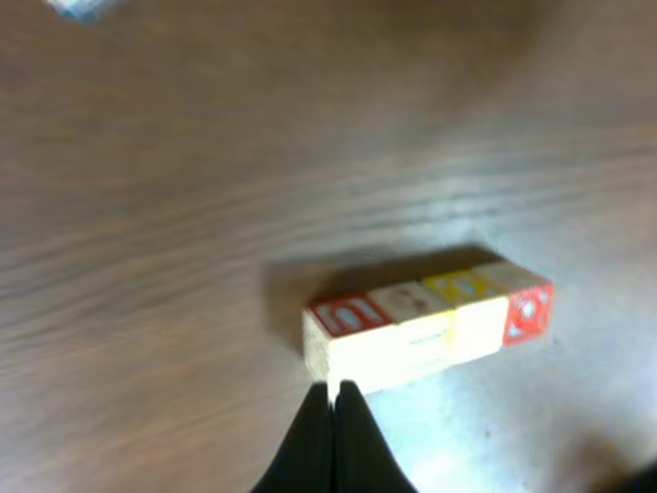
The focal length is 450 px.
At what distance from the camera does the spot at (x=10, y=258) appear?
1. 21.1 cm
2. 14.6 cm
2. 14.6 cm
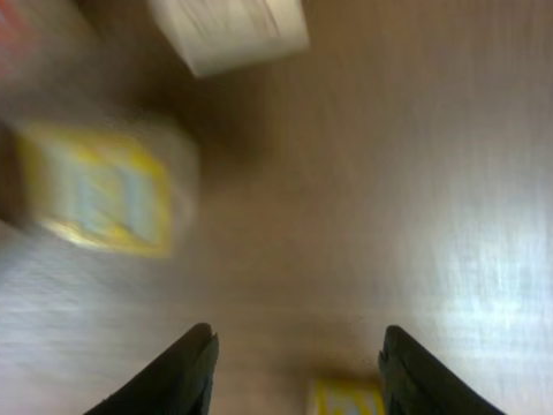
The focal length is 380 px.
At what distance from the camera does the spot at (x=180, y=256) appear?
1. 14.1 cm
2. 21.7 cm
1. 14.1 cm
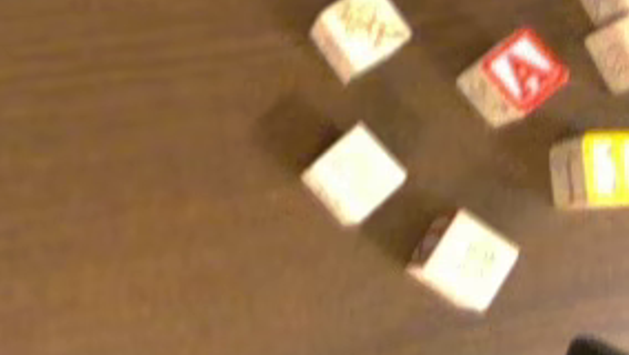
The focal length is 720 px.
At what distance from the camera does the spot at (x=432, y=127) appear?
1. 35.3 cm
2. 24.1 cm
1. 35.3 cm
